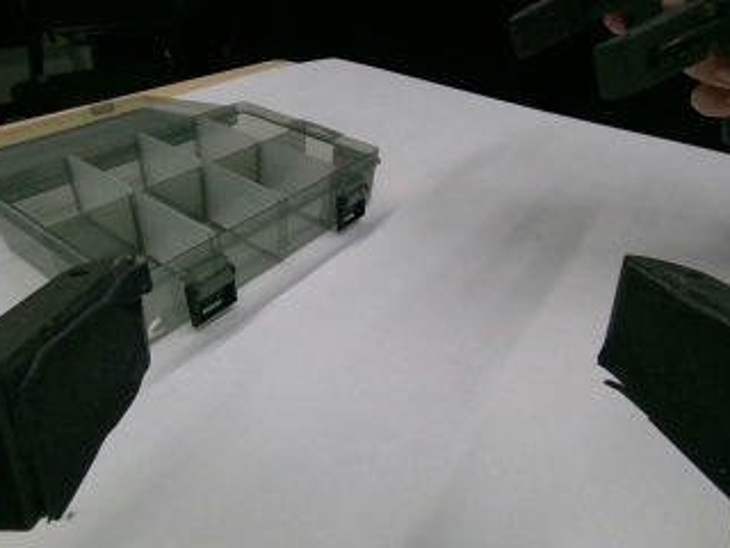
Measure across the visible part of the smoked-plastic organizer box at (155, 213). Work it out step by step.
True span ≈ 21.8 cm
Endpoints: (14, 249), (377, 159)
Apparent span = √((377 - 14)² + (249 - 159)²) = 374 px
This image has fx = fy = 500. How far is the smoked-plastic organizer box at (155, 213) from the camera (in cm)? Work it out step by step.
Depth = focal length · true span / apparent span = 500 · 21.8 / 374 = 29.1 cm
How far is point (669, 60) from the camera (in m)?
0.192
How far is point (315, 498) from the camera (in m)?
0.179
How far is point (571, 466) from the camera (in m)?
0.198
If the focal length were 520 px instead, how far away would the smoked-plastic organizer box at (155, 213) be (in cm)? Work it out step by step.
Depth = focal length · true span / apparent span = 520 · 21.8 / 374 = 30.3 cm
